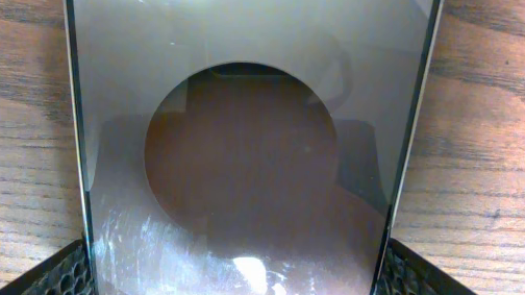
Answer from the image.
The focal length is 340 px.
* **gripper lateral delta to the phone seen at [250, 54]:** 0.6 centimetres right
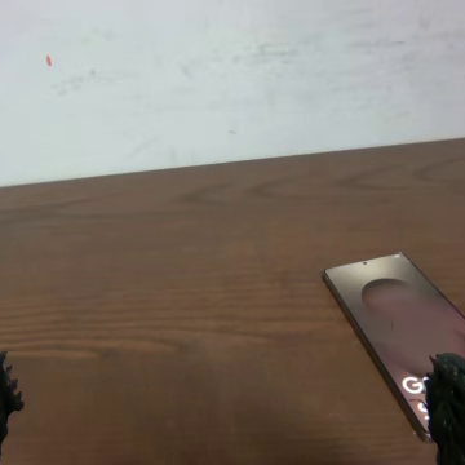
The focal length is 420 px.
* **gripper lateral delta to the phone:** 14.7 centimetres right
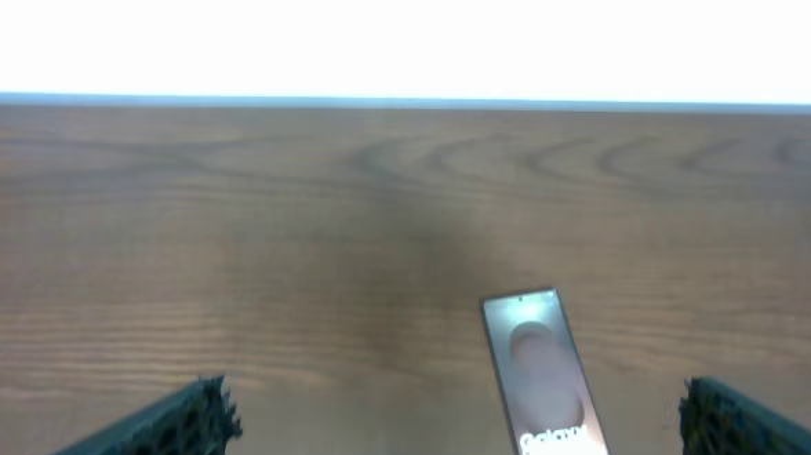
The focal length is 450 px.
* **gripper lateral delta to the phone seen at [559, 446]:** 9.4 centimetres right
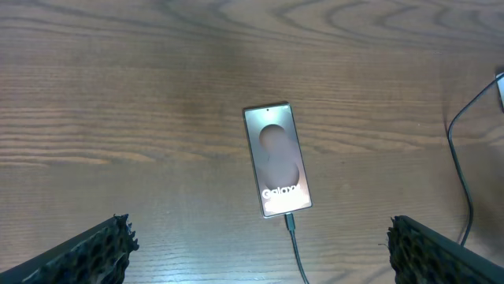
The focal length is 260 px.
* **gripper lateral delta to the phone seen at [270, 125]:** 2.5 centimetres right
